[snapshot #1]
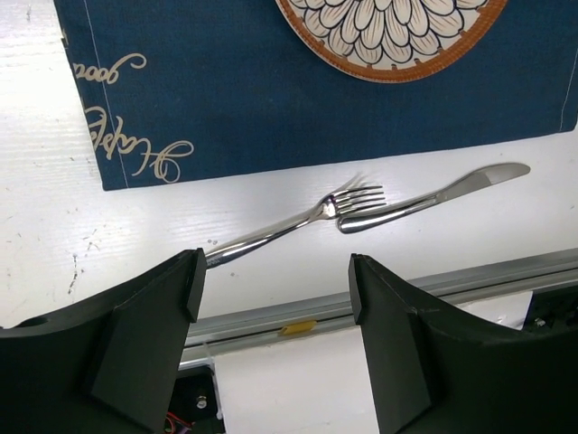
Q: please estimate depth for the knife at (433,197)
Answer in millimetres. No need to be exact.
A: 371 mm.
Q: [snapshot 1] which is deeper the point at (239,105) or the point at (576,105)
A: The point at (576,105).
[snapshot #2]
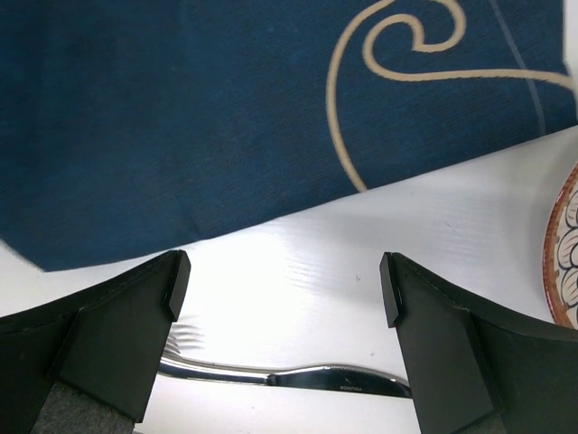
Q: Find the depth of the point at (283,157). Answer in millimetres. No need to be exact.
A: 245 mm.
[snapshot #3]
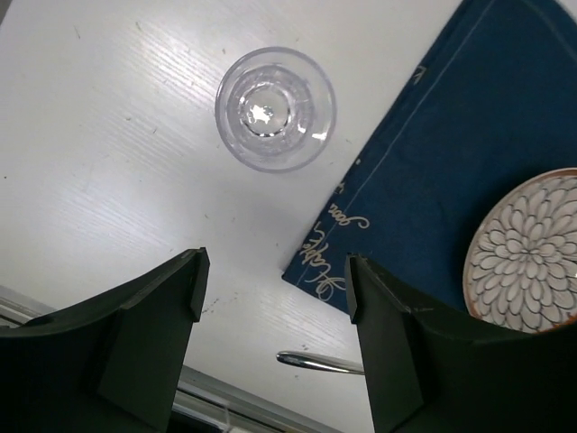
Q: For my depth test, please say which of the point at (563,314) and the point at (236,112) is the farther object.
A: The point at (563,314).
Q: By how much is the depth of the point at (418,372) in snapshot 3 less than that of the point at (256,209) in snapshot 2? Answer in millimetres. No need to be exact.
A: 186 mm.
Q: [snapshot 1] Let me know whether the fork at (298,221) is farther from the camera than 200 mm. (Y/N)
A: Y.
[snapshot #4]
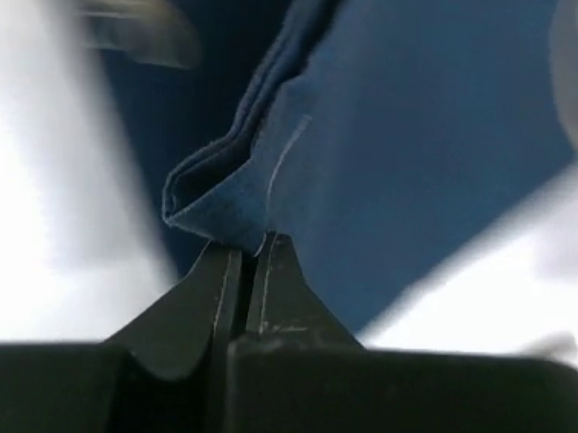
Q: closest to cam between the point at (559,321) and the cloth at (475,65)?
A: The cloth at (475,65).
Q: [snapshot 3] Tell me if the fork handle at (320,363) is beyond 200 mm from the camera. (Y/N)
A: Y.
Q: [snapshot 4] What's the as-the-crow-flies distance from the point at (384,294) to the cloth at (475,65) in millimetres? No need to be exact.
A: 126 mm.
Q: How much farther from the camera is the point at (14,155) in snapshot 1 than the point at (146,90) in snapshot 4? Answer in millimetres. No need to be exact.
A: 45 mm.
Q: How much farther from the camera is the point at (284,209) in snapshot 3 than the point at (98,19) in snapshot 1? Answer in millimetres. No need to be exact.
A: 110 mm.
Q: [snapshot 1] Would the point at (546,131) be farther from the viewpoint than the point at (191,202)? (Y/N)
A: Y.
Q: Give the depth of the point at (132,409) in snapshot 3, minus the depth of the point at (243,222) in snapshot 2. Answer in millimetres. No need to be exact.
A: -174 mm.
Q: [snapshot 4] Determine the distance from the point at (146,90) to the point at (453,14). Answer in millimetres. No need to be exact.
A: 149 mm.
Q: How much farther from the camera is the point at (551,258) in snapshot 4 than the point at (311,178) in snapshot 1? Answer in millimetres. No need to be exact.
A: 71 mm.
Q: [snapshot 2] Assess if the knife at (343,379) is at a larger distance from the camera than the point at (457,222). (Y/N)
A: Y.
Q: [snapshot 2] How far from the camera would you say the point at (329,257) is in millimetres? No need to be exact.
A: 258 mm.
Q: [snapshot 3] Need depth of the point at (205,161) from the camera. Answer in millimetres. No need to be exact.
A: 329 mm.
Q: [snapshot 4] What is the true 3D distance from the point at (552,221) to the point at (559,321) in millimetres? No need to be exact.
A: 94 mm.
